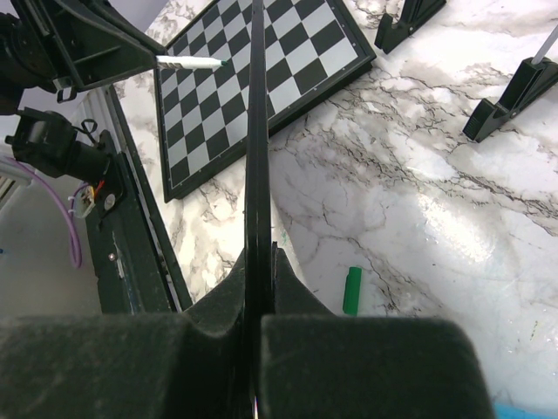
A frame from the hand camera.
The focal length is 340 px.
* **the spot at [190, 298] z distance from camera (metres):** 0.414
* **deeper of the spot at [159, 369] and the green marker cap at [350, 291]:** green marker cap at [350, 291]
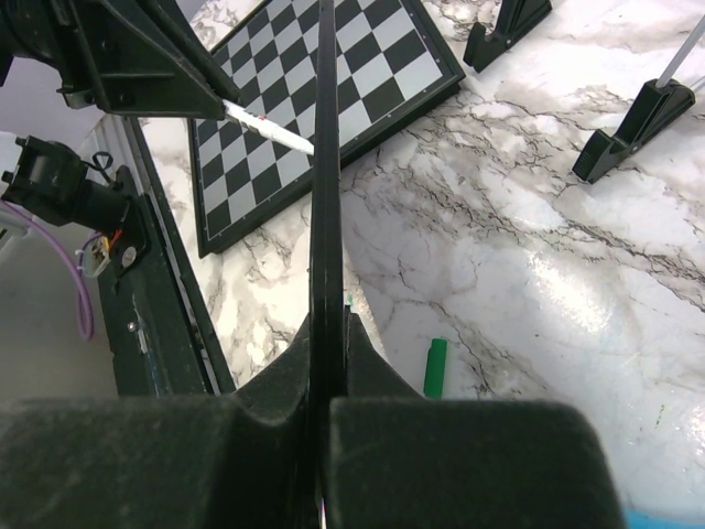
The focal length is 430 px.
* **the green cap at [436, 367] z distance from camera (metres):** 0.296
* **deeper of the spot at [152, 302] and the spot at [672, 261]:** spot at [152, 302]
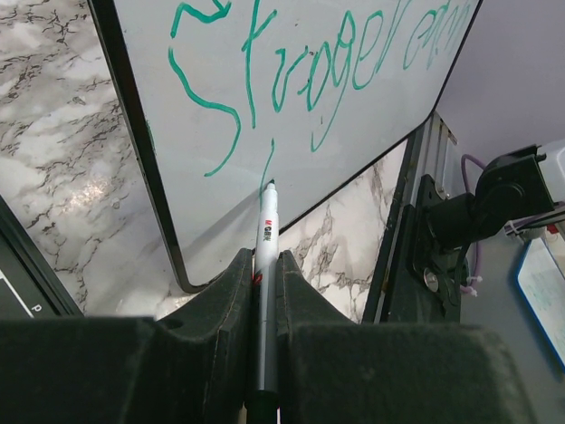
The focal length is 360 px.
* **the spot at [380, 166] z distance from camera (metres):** 0.458
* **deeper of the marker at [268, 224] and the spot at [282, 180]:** spot at [282, 180]
